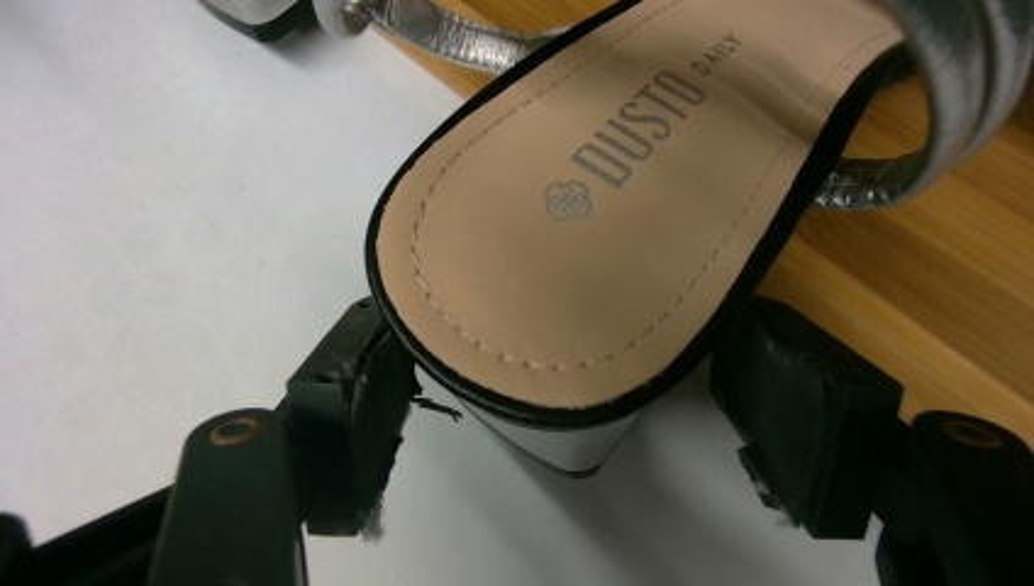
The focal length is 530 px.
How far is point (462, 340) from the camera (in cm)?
6.7
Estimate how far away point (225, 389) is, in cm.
13.7
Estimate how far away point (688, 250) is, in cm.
7.3
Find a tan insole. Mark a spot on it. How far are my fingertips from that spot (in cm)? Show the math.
Where the fingertips would meet: pixel (557, 333), depth ≈ 11.2 cm
Tan insole: pixel (576, 220), depth ≈ 7.5 cm
Forward = object depth - fingertip depth = 7.5 - 11.2 = -3.7 cm
Right of the fingertips ≈ 0.0 cm
Down from the fingertips ≈ -1.9 cm
Distance = √(forward² + right² + down²) = √((-3.7)² + 0.0² + (-1.9)²) = 4.2 cm
